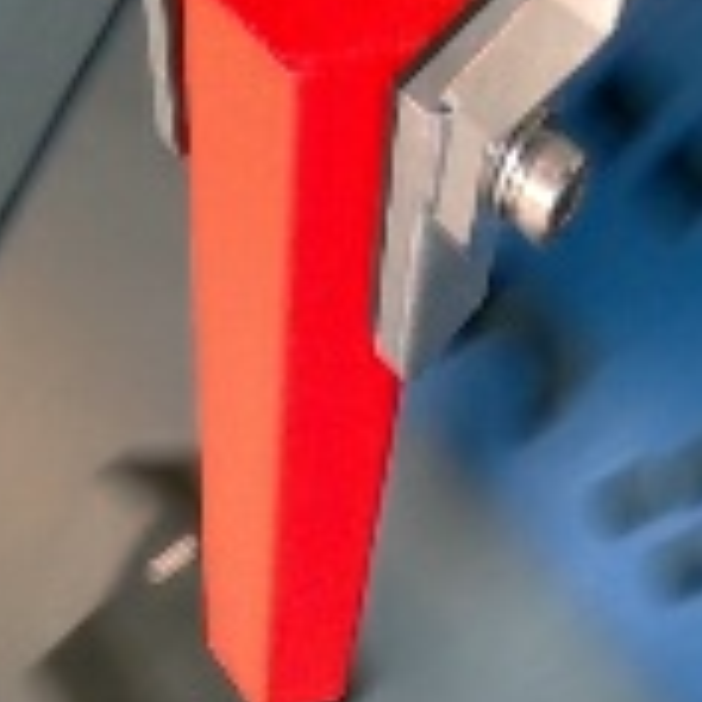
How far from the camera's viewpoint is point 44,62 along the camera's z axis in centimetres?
47.3

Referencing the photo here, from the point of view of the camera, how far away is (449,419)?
369mm

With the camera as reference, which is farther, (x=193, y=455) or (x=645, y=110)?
(x=193, y=455)

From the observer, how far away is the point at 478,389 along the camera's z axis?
36.7cm

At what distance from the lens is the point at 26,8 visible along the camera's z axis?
1.516 feet

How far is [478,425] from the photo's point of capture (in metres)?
0.366

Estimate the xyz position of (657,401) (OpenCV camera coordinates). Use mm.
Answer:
(111, 14, 348)

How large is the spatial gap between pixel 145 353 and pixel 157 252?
0.128 ft

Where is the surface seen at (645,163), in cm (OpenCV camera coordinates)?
(10.8, -5.2, 35.4)

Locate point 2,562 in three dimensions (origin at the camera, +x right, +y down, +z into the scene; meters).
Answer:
(-0.188, 0.086, 0.484)

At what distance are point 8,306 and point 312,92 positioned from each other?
418 mm

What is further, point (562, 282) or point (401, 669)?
point (401, 669)

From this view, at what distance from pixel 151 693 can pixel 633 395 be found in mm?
249

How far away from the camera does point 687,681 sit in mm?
340

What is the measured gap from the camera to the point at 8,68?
0.469 meters

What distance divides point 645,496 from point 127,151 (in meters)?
0.280

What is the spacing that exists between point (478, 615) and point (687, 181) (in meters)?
0.160

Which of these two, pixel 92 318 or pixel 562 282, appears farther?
pixel 92 318

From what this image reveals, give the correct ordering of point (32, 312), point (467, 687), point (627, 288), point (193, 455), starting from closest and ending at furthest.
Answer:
point (627, 288) < point (467, 687) < point (193, 455) < point (32, 312)

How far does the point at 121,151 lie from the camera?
0.476 meters

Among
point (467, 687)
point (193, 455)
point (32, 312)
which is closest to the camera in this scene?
point (467, 687)

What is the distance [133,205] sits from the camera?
472mm

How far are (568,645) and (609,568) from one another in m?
0.061
